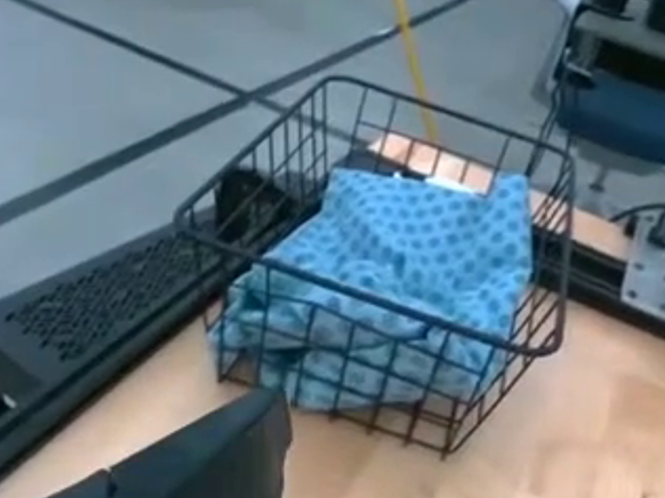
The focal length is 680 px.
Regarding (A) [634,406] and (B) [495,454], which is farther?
(A) [634,406]

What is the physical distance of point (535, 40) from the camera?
396.9 centimetres

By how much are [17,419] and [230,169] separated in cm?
28.0

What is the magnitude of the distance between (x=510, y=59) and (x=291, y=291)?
11.424 feet

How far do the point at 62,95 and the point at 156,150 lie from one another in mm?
449

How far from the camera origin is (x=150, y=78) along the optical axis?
275.8cm

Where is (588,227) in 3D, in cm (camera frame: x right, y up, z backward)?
(26.7, 2.3, -68.5)

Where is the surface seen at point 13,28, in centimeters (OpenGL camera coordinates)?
(-119.9, 84.1, -289.0)

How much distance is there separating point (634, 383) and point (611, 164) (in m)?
1.532

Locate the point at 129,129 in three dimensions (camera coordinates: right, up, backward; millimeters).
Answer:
(-656, 393, -2423)

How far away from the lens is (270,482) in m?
0.098

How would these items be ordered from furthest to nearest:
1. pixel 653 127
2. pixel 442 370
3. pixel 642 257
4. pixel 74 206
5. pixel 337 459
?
pixel 74 206 → pixel 653 127 → pixel 642 257 → pixel 337 459 → pixel 442 370

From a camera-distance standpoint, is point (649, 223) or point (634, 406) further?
point (649, 223)

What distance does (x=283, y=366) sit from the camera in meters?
0.435

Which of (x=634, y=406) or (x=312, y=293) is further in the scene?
(x=634, y=406)

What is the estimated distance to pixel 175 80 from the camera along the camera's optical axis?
2.778 meters

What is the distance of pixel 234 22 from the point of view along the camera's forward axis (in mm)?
3385

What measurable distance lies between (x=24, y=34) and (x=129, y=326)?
9.013ft

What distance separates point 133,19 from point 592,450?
10.221 ft

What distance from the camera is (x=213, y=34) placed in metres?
3.221

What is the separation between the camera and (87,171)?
218.1 cm

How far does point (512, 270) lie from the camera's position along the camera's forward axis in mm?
474

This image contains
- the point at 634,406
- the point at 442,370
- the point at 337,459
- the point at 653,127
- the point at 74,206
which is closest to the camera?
the point at 442,370
